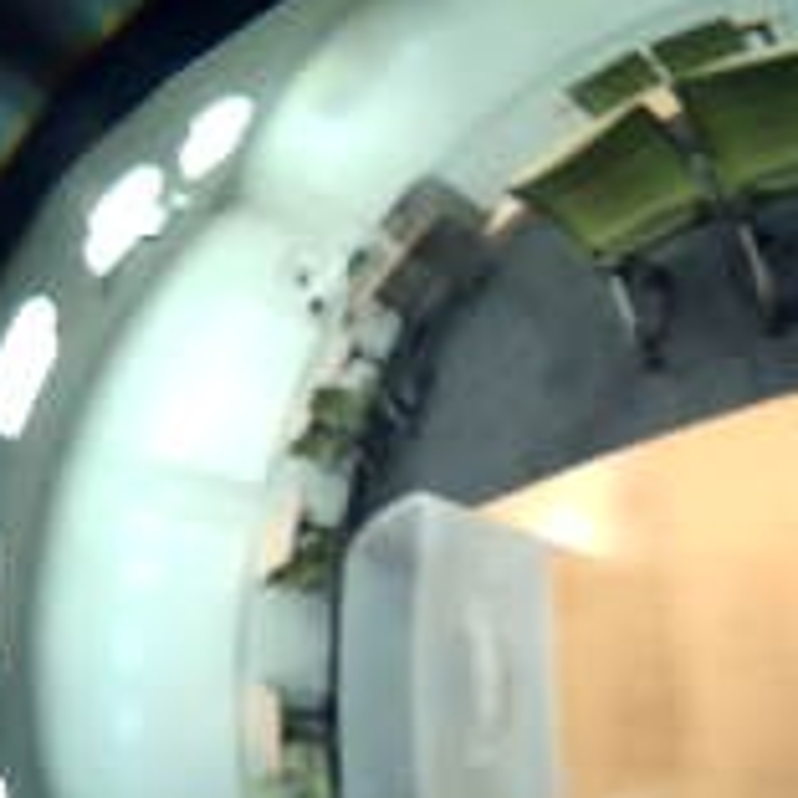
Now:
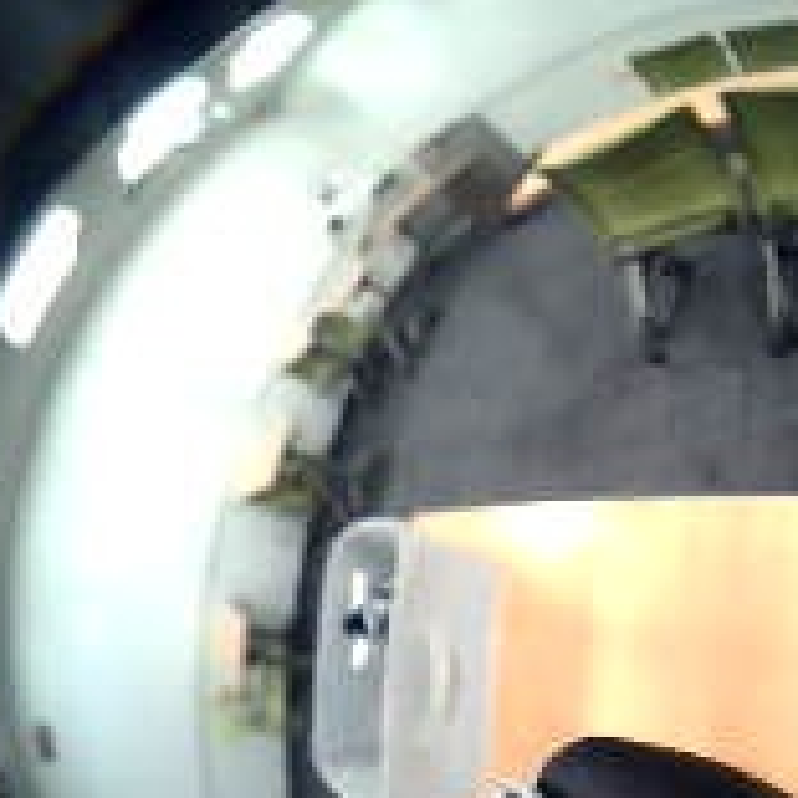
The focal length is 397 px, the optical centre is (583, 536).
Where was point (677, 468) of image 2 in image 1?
hidden
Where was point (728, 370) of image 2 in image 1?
[731, 360]
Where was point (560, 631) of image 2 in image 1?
[626, 599]
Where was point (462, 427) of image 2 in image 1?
[474, 472]
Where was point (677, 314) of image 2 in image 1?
[668, 320]
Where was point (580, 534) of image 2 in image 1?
[629, 486]
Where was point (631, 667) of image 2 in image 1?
[724, 614]
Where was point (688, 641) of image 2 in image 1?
[786, 563]
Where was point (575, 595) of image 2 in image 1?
[637, 552]
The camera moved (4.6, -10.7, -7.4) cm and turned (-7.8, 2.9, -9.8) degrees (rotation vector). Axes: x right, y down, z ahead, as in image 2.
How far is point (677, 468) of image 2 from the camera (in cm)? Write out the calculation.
In image 1: hidden, so can't triangulate
Estimated depth: about 115.3 cm
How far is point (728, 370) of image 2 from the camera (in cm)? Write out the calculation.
In image 1: (731, 360)
Lens distortion: too large to triangulate
Estimated depth: about 113.2 cm
